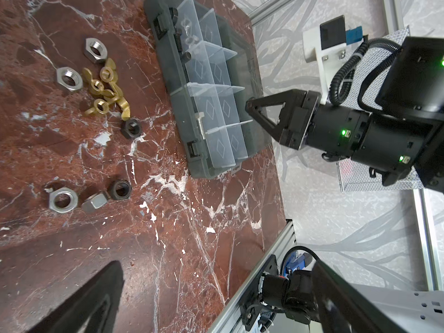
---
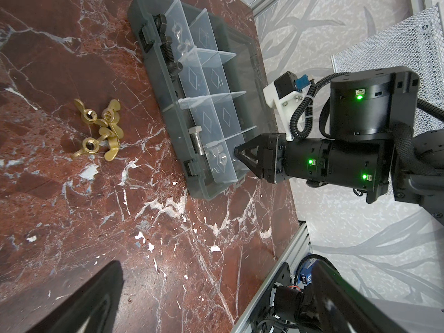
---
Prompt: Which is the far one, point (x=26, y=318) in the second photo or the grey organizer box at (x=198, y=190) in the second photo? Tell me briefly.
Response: It's the grey organizer box at (x=198, y=190) in the second photo.

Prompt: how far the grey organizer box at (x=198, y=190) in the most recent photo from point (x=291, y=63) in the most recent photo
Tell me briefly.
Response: Around 549 millimeters.

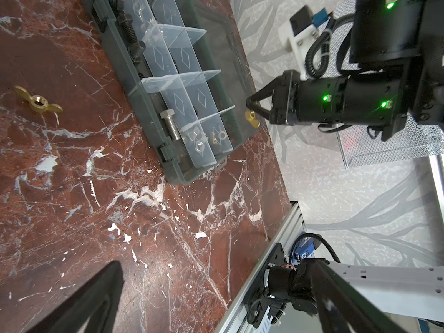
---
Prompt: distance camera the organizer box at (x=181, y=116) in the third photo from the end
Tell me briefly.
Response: Around 318 millimeters.

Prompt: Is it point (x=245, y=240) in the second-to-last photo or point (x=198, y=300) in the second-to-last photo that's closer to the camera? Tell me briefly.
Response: That's point (x=198, y=300) in the second-to-last photo.

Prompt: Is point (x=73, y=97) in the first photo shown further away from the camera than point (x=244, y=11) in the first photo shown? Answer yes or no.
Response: No.

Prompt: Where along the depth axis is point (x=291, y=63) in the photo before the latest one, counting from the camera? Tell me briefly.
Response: 624 millimeters or so.

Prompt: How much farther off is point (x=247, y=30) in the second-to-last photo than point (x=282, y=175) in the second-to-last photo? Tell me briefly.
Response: 292 millimeters more distance.

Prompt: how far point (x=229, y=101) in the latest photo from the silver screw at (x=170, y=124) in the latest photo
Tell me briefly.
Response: It comes to 148 millimeters.

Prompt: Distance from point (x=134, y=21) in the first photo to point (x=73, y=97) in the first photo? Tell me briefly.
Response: About 160 millimeters.

